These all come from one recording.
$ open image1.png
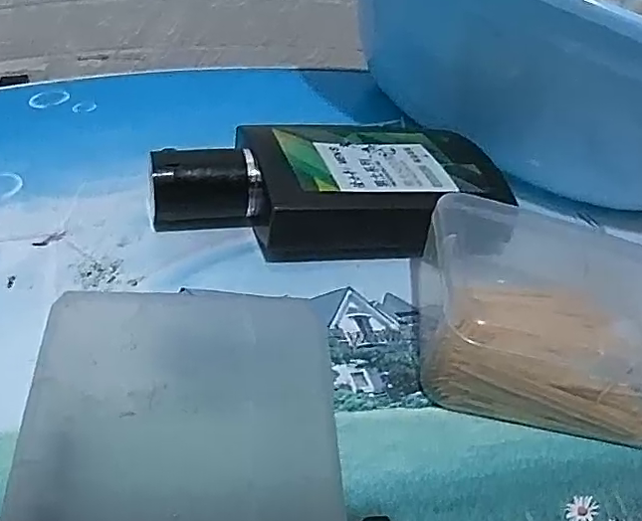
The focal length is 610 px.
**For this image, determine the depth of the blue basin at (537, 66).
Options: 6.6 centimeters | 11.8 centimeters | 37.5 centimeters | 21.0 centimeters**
21.0 centimeters

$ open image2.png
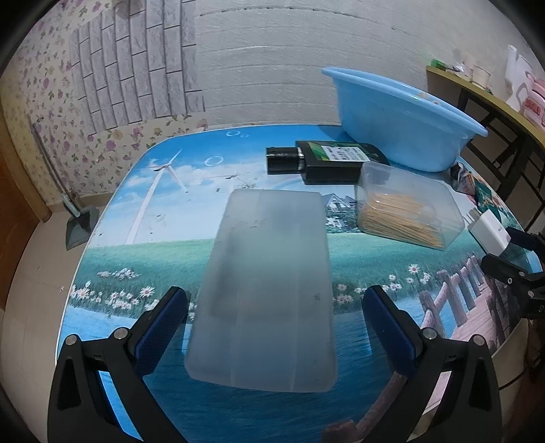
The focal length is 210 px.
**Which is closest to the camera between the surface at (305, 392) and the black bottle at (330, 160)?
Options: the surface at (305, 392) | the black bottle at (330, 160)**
the surface at (305, 392)

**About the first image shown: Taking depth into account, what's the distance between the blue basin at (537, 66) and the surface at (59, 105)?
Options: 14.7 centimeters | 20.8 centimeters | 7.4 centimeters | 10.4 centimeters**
20.8 centimeters

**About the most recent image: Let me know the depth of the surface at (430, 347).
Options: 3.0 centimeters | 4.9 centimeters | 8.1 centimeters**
4.9 centimeters

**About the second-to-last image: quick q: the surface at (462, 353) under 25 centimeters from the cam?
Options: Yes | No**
Yes

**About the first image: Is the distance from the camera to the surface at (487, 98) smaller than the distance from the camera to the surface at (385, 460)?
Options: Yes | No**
No

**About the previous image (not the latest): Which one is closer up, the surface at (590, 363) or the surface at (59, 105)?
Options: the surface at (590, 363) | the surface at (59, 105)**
the surface at (590, 363)

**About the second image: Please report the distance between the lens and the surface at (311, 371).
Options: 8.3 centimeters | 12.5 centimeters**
8.3 centimeters

